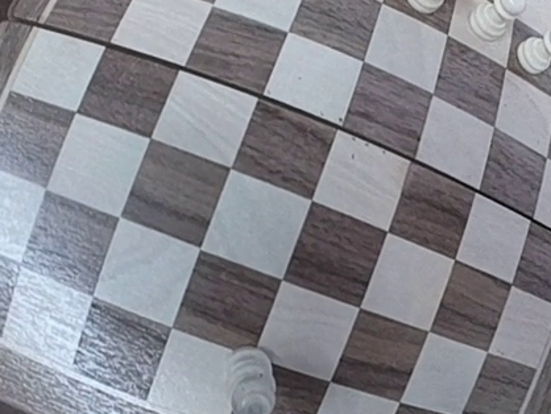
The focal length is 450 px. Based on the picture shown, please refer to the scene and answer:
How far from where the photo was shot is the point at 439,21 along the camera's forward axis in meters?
0.171

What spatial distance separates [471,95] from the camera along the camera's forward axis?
0.556 feet

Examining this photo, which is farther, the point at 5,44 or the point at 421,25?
the point at 421,25

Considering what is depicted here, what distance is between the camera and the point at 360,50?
0.541 ft

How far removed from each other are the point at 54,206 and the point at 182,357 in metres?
0.072

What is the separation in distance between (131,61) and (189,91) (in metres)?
0.025

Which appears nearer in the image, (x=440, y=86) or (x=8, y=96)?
(x=8, y=96)

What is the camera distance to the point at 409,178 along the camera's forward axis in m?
0.163

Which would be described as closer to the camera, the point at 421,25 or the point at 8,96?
the point at 8,96

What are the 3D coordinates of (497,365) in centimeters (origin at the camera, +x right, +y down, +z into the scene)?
(9.4, 6.5, 16.4)

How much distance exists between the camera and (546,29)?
0.179m

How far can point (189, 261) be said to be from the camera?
0.152 meters

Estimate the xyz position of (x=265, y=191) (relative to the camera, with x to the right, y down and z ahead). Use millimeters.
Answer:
(-3, -5, 157)

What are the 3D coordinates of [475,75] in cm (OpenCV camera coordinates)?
(8.4, -5.6, 17.1)

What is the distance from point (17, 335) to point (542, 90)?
242mm

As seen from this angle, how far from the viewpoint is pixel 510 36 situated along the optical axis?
175 millimetres

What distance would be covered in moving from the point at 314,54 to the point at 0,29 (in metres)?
0.127

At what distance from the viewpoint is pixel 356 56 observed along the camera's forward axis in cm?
16.4

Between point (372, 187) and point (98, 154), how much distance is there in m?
0.100

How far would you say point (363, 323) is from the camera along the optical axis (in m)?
0.158
